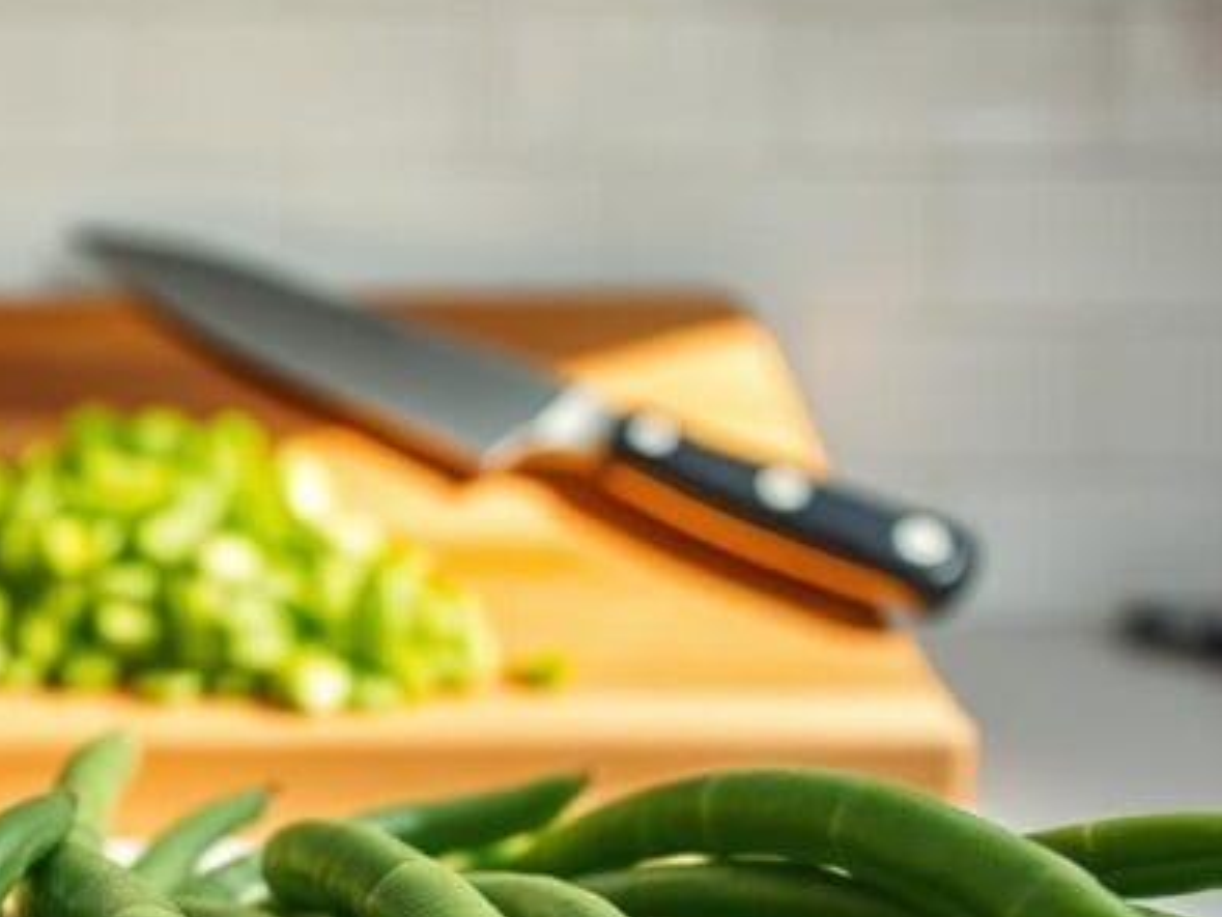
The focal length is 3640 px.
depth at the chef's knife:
86 centimeters.
